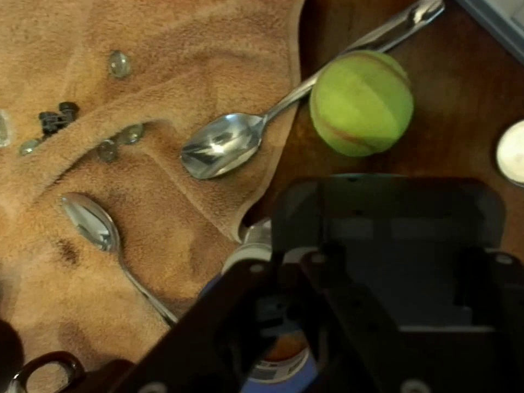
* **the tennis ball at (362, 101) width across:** 0.057 m
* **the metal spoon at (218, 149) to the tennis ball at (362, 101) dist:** 0.121 m
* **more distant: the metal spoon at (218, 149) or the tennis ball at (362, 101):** The metal spoon
